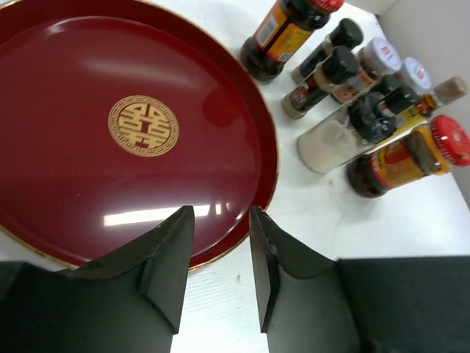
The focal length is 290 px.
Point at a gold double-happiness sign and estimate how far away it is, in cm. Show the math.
Location: (143, 126)
Endpoints: (111, 110), (176, 142)
Apparent size = √((176 - 111)² + (142 - 110)²) = 72 px
Physical size ≈ 7.1 cm
Distance from the camera = focal length · physical size / apparent size = 290 · 7.1 / 72 = 28.6 cm
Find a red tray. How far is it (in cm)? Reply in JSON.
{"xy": [59, 59], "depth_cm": 27.5}
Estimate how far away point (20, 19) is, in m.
0.259
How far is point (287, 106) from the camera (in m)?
0.403
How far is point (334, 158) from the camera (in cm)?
36.0
